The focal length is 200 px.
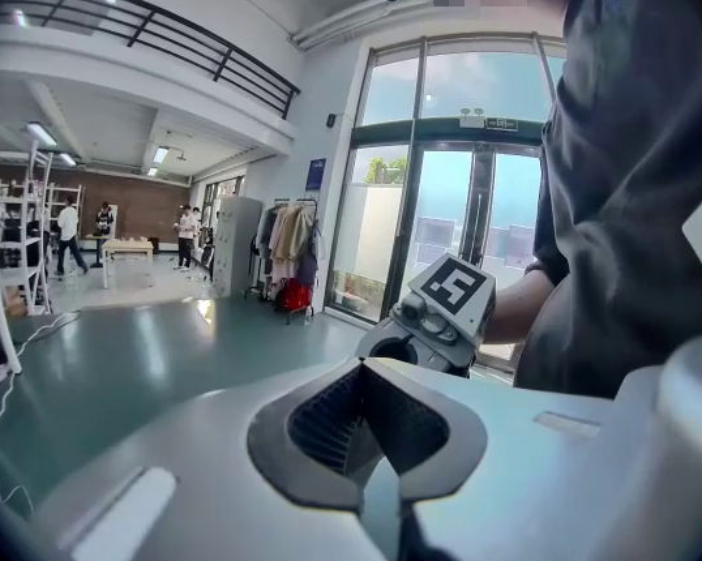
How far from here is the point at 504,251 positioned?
59.46 inches

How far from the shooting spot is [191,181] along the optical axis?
16.065 feet

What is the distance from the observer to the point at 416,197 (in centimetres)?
190.6

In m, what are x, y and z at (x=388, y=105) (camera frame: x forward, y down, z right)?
(1.897, -2.176, 0.439)

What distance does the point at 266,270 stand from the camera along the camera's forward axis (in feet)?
7.876

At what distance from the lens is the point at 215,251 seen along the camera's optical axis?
306.6 cm

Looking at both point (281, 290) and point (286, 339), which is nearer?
point (286, 339)

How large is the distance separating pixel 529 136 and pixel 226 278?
4.248m

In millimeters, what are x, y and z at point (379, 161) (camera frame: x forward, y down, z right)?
(2112, -1434, 327)

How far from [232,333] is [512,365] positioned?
2.732 metres

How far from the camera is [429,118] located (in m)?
1.639

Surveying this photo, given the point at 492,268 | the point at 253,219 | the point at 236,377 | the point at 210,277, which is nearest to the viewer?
the point at 236,377

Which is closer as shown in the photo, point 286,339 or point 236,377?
point 236,377

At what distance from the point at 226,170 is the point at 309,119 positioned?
8.656 feet

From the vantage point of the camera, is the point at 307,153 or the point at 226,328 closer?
the point at 226,328

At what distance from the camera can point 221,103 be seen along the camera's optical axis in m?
1.518

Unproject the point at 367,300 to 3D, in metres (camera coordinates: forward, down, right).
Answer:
(2.401, 0.249, 0.198)

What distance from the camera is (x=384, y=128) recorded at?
193.9 cm

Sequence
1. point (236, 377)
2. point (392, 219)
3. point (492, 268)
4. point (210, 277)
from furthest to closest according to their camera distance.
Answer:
point (210, 277), point (392, 219), point (492, 268), point (236, 377)

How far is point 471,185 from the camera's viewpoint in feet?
5.186

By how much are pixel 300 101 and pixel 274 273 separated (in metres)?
2.616

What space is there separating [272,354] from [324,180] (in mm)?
1960

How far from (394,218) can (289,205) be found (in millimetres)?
1222
